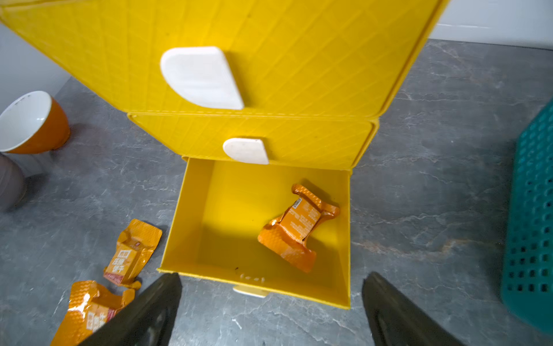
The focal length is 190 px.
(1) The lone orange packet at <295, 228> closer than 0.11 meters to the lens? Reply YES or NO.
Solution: NO
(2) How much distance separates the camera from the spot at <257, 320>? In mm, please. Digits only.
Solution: 219
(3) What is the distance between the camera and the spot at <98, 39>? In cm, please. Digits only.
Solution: 9.2
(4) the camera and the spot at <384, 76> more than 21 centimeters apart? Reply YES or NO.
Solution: NO
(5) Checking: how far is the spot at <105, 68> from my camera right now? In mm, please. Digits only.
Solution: 109
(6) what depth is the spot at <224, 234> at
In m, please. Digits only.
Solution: 0.256
